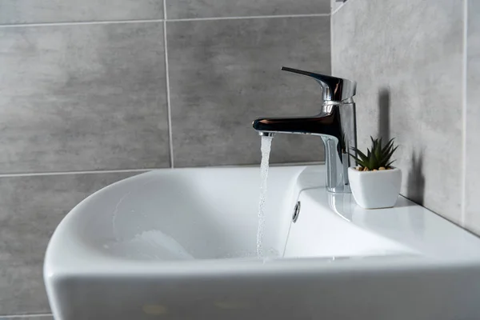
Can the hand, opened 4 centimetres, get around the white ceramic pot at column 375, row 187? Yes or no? No
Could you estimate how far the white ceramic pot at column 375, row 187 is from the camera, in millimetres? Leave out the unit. 822
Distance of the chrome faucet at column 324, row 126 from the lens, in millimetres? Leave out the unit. 945
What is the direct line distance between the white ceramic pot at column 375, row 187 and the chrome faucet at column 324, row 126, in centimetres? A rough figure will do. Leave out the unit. 15
